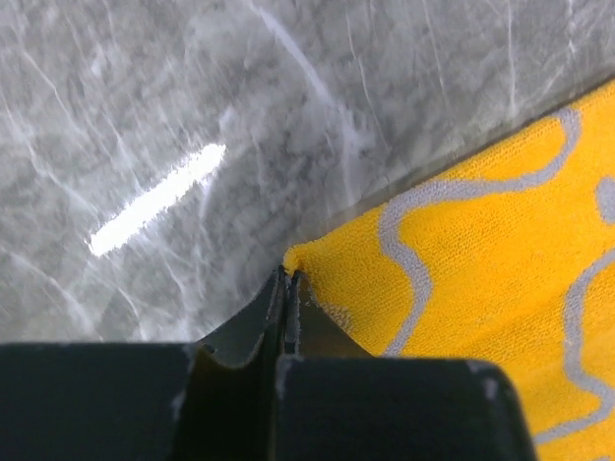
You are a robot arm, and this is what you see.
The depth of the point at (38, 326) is 5.7 in.
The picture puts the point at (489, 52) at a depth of 5.6 in.
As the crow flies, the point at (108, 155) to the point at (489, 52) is 5.7 in.
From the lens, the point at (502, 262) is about 6.3 in away.
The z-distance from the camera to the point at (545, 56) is 5.8 in.
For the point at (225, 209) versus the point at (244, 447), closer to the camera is the point at (244, 447).
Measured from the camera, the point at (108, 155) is 5.3 in away.
